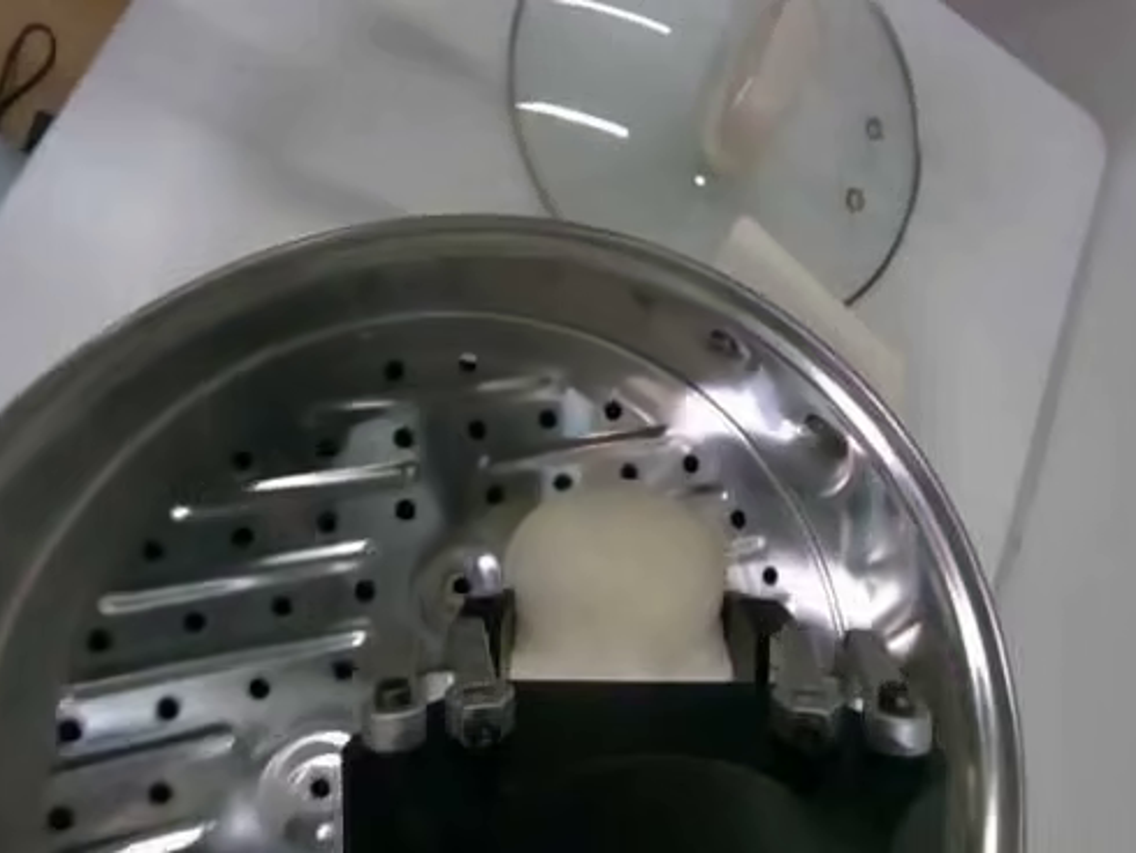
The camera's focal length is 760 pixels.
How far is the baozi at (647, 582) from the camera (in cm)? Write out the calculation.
Actual size ≈ 6.4 cm
Endpoints: (516, 588), (725, 579)
Size in the image = √((725 - 516)² + (588 - 579)²) = 209 px
Depth = focal length × actual size / size in the image = 760 × 6.4 / 209 = 23.3 cm
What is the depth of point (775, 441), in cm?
25.7
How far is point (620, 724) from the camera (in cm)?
15.1
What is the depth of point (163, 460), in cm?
22.4
